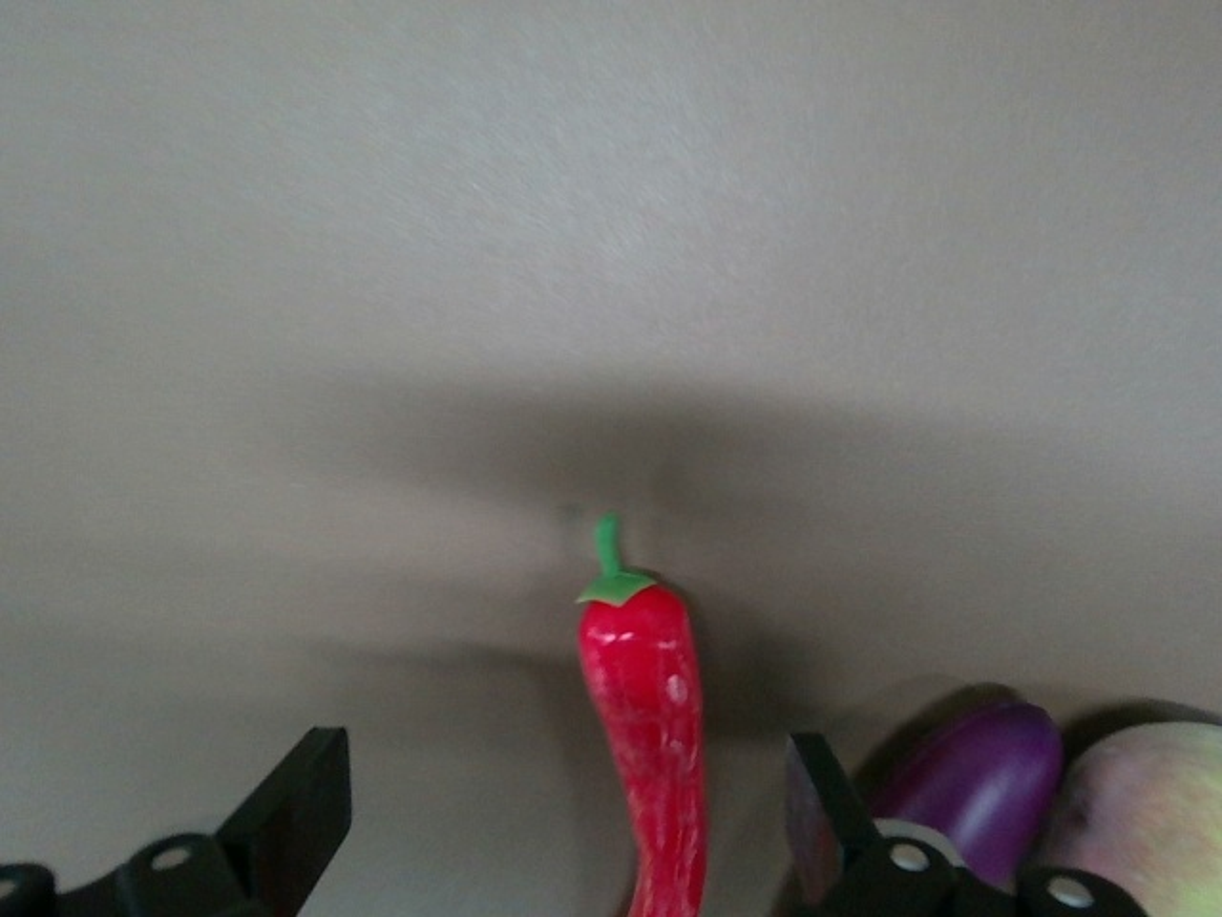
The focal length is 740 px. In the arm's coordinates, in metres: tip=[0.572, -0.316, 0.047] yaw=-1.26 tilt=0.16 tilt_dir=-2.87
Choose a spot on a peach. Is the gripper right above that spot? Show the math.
Peach: pixel (1146, 810)
Spot straight below the gripper: (580, 649)
Error right in the image: about 0.142 m
Error up in the image: about -0.031 m
Image right, in the arm's axes = (cos(yaw), sin(yaw)) = (cos(-1.26), sin(-1.26)) = (0.306, -0.952)
Image up, in the arm's axes = (-sin(yaw), cos(yaw)) = (0.952, 0.306)
Move = error right * image right + error up * image up = 0.142 * (0.306, -0.952) + (-0.031) * (0.952, 0.306) = (0.014, -0.145) m
Goal = tip + move = (0.572, -0.316) + (0.014, -0.145) = (0.586, -0.461) m
Distance to move = sqrt(0.014^2 + (-0.145)^2) = 0.146 m
Lined up (within 0.02 m)? 0.146 >= 0.02, so no
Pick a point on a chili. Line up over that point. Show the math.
Chili: pixel (646, 736)
Spot straight below the gripper: (580, 649)
Error right in the image: about 0.018 m
Error up in the image: about -0.024 m
Image right, in the arm's axes = (cos(yaw), sin(yaw)) = (cos(-1.26), sin(-1.26)) = (0.306, -0.952)
Image up, in the arm's axes = (-sin(yaw), cos(yaw)) = (0.952, 0.306)
Move = error right * image right + error up * image up = 0.018 * (0.306, -0.952) + (-0.024) * (0.952, 0.306) = (-0.017, -0.024) m
Goal = tip + move = (0.572, -0.316) + (-0.017, -0.024) = (0.555, -0.340) m
Distance to move = sqrt((-0.017)^2 + (-0.024)^2) = 0.029 m
Lined up already (within 0.02 m)? 0.029 >= 0.02, so no
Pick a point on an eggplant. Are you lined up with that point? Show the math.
Eggplant: pixel (976, 776)
Spot straight below the gripper: (580, 649)
Error right in the image: about 0.108 m
Error up in the image: about -0.034 m
Image right, in the arm's axes = (cos(yaw), sin(yaw)) = (cos(-1.26), sin(-1.26)) = (0.306, -0.952)
Image up, in the arm's axes = (-sin(yaw), cos(yaw)) = (0.952, 0.306)
Move = error right * image right + error up * image up = 0.108 * (0.306, -0.952) + (-0.034) * (0.952, 0.306) = (0.001, -0.113) m
Goal = tip + move = (0.572, -0.316) + (0.001, -0.113) = (0.573, -0.429) m
Distance to move = sqrt(0.001^2 + (-0.113)^2) = 0.113 m
Lined up (within 0.02 m)? 0.113 >= 0.02, so no
